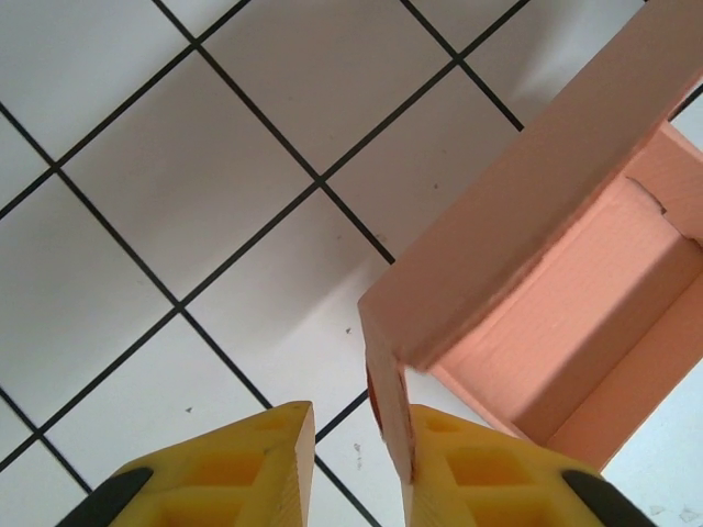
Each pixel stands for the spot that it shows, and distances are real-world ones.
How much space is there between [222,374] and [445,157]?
165mm

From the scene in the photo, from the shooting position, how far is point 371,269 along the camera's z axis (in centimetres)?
23.1

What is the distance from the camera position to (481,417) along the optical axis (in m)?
0.23

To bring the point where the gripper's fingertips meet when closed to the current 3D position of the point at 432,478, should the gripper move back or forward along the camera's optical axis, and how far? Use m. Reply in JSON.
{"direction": "back", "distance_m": 0.031}

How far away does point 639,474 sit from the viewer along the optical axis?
0.754 feet

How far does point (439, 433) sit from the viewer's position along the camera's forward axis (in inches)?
2.98

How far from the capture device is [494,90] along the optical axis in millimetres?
233

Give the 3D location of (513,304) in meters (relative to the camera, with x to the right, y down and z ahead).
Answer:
(0.087, 0.020, 0.230)

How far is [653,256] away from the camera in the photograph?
23.1 centimetres

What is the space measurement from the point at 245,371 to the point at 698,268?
0.813 feet

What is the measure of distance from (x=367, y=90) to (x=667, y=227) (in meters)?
0.18

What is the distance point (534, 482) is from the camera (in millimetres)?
62

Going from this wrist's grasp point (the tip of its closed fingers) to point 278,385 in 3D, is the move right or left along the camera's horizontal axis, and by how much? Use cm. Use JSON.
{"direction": "left", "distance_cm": 3.9}

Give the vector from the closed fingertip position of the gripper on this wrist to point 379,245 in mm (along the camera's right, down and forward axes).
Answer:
(15, -45, 137)

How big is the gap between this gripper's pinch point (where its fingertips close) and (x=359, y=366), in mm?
137

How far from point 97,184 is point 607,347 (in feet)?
0.94

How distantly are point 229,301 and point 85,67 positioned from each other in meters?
0.15

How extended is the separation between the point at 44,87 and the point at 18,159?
1.62 inches

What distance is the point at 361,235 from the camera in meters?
0.23

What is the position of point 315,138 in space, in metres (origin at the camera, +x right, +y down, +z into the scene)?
(-0.018, -0.068, 0.231)

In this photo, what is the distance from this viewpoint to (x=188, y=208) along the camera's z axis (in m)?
0.23

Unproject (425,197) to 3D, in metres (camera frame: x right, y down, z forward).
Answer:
(0.041, -0.037, 0.232)
